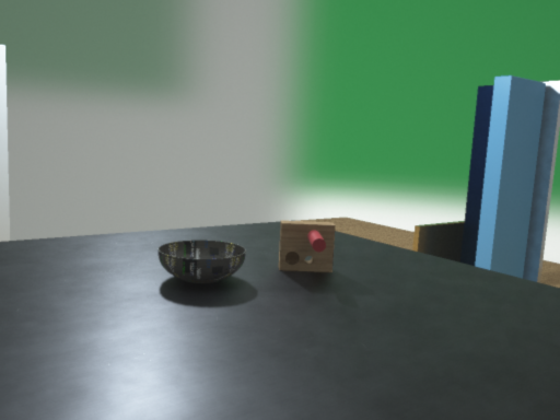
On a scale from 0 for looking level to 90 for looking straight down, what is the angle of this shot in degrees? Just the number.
8
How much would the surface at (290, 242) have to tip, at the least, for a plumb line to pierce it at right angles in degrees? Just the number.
90
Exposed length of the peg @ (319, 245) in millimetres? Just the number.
64
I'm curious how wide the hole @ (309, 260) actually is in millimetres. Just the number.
14
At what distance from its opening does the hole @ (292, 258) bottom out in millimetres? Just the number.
21
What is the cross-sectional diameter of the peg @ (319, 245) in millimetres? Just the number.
20
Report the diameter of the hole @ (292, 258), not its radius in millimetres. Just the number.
22
